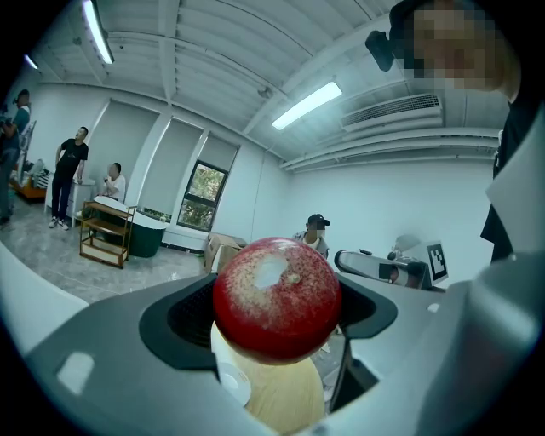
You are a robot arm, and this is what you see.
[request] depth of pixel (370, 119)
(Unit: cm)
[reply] It's 111.1 centimetres away.
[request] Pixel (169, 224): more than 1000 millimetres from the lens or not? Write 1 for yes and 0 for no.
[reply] 1
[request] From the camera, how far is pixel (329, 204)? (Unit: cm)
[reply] 223.1 centimetres or so.
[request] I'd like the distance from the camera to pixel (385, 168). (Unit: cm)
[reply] Pixel (385, 168) sits about 153.6 centimetres away.
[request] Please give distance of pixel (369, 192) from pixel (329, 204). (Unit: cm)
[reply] I get 72.2 centimetres.
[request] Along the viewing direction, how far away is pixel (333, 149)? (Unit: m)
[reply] About 1.850 metres.
